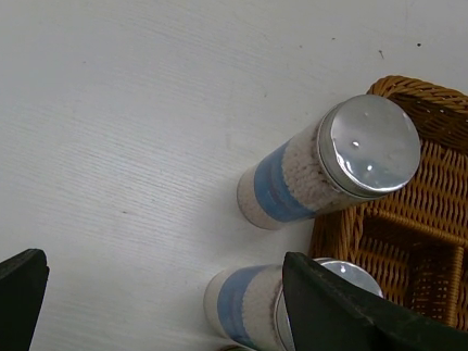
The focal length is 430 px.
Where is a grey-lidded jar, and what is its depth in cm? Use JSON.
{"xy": [355, 157], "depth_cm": 22.8}
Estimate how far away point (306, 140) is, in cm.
25.4
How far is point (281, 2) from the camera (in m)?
0.41
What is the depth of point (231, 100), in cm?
38.4
